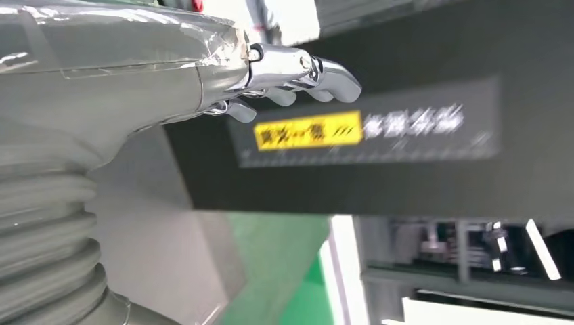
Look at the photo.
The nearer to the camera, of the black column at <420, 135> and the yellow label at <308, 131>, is the black column.
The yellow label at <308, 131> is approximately 2.5 cm in width.
